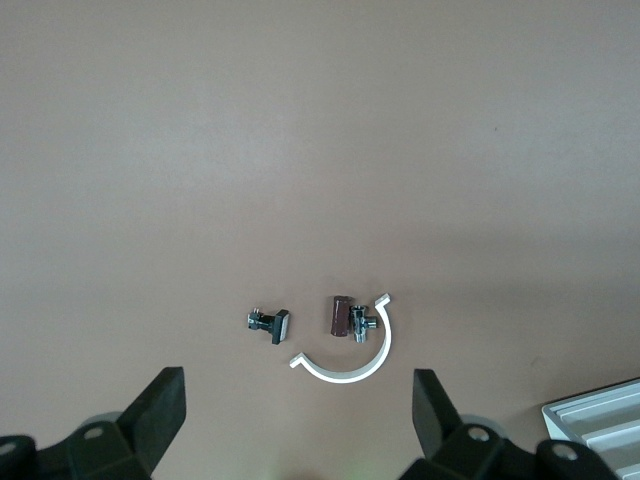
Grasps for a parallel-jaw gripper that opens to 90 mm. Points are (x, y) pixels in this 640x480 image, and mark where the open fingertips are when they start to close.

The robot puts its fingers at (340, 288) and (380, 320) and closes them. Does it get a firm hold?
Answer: No

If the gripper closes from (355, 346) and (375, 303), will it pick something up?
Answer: No

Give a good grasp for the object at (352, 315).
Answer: [[344, 340], [359, 298]]

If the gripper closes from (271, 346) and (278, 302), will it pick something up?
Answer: Yes

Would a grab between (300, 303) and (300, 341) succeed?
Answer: No

